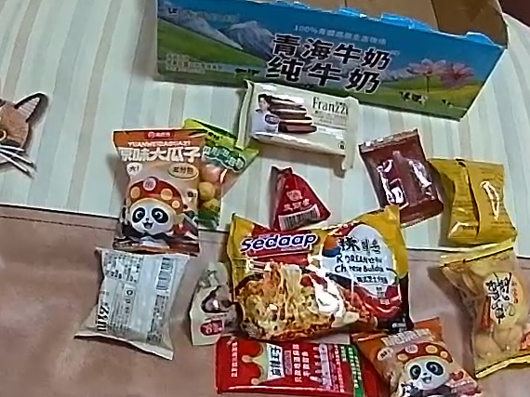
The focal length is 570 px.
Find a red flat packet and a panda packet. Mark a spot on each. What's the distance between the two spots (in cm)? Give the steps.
Red flat packet: pixel (295, 368), depth ≈ 44.2 cm
Panda packet: pixel (155, 204), depth ≈ 48.2 cm
Offset in the image plane ≈ 17.5 cm
Depth offset = 48.2 − 44.2 = 4.0 cm
Distance = √(offset in the image plane² + depth offset²) = √(17.5² + 4.0²) = 18.0 cm
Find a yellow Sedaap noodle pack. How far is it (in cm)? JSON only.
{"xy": [318, 278], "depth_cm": 46.1}
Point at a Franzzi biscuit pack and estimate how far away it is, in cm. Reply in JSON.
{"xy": [299, 125], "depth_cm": 50.8}
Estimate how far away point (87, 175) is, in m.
0.519
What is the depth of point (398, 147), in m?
0.519
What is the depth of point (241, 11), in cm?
46.8
